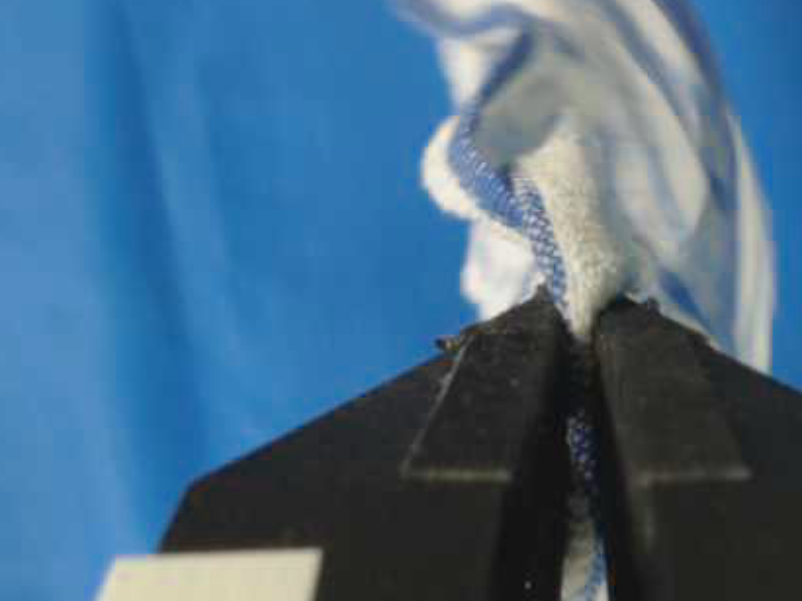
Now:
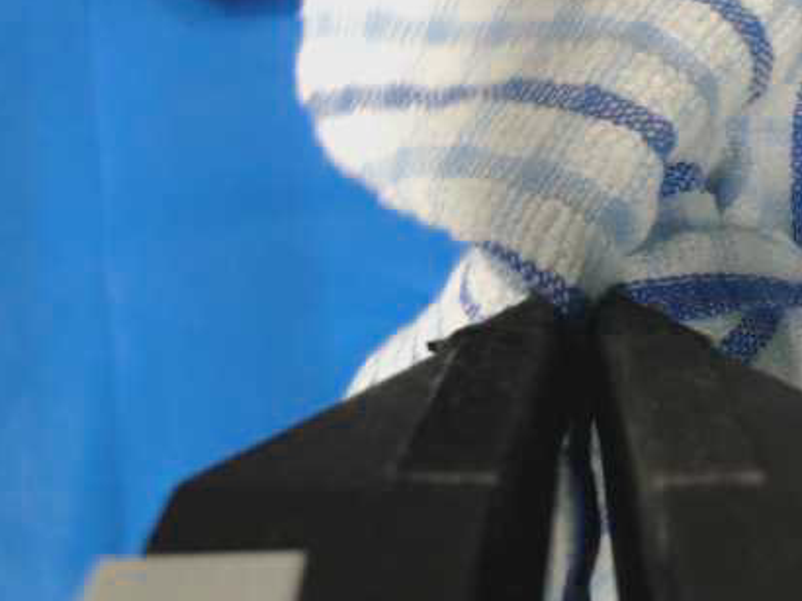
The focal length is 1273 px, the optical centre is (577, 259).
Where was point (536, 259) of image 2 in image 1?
moved
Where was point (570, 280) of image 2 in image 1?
moved
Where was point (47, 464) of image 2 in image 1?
[48, 78]
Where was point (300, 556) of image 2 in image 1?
on the gripper
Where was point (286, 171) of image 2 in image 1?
out of view
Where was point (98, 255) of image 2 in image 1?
out of view
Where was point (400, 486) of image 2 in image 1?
on the gripper
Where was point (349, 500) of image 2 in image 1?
on the gripper
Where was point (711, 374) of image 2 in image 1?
on the gripper
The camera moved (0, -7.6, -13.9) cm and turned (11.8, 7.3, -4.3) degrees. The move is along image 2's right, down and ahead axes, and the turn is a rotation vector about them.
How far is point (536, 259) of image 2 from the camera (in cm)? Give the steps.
Same point in image 1: it moved, so can't triangulate
Estimated depth ≈ 13.7 cm
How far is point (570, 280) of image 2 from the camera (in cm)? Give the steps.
Same point in image 1: it moved, so can't triangulate
Estimated depth ≈ 13.6 cm
